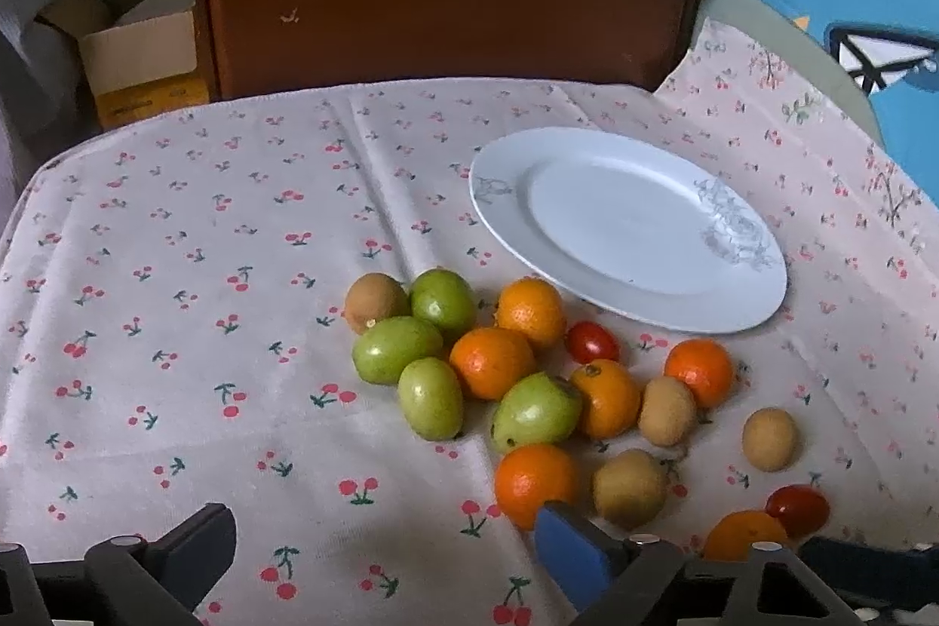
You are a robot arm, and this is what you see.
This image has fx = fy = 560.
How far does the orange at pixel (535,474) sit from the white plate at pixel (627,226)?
20.0 cm
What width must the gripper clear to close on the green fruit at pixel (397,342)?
2.1 cm
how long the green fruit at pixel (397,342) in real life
3.4 cm
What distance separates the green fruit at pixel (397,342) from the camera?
21.7 cm
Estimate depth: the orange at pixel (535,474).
17.6 cm
